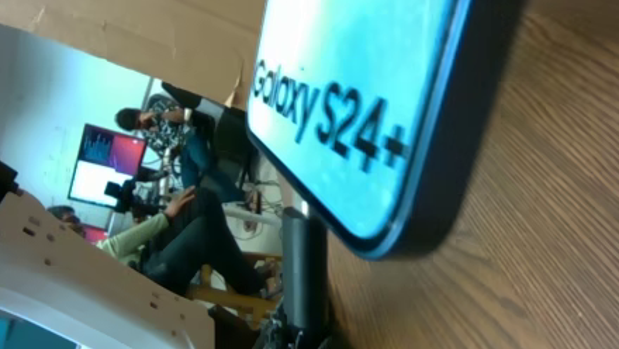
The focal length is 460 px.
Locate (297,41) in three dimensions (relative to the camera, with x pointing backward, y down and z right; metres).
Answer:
(-0.087, -0.025, -0.002)

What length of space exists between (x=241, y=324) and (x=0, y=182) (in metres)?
0.23

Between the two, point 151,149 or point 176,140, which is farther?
point 176,140

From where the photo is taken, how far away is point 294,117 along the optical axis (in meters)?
0.08

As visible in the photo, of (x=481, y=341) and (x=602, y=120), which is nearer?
(x=602, y=120)

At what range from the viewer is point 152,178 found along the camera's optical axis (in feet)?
9.10

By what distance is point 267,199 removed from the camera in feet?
11.35

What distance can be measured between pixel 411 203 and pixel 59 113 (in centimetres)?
419.0

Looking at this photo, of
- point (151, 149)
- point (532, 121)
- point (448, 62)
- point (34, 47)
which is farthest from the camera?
point (34, 47)

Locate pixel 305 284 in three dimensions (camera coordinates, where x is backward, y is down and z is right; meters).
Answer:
(-0.078, 0.019, -0.001)

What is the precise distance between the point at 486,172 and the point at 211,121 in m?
3.45

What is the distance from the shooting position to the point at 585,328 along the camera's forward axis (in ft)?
0.84

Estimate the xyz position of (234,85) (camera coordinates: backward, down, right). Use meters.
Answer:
(-0.863, -0.168, -0.141)

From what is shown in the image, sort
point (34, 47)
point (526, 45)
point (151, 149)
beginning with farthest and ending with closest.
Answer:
point (34, 47)
point (151, 149)
point (526, 45)

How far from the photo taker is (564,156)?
11.86 inches

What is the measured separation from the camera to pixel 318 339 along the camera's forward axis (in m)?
0.08

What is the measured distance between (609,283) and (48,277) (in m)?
0.34

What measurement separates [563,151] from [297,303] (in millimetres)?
286

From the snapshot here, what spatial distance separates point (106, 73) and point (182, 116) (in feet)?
2.36

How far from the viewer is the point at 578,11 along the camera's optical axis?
32.3 cm

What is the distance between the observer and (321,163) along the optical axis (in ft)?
0.23

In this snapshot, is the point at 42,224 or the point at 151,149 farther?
the point at 151,149

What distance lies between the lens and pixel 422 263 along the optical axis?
0.41m
